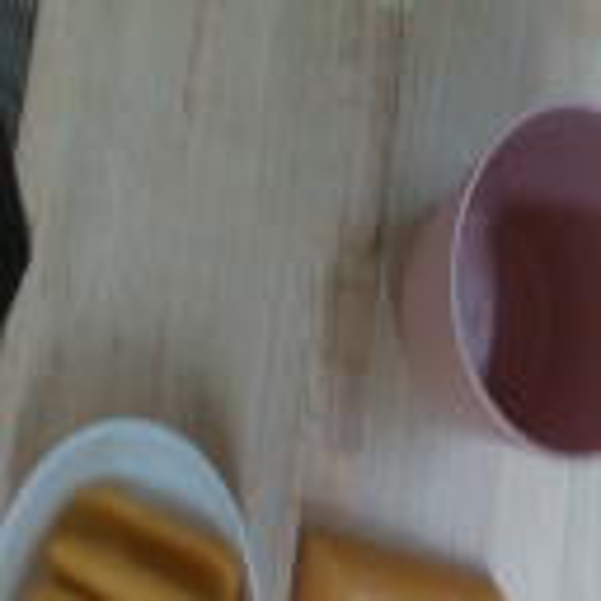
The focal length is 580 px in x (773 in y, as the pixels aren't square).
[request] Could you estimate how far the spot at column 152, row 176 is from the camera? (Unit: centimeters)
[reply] 29.5
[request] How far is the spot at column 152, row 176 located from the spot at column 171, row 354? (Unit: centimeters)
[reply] 6.9
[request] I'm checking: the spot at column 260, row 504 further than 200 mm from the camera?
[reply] Yes
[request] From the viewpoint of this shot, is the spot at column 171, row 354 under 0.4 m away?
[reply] Yes
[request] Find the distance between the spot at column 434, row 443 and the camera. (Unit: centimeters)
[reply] 28.0
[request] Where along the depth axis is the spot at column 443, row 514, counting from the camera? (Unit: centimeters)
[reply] 27.9
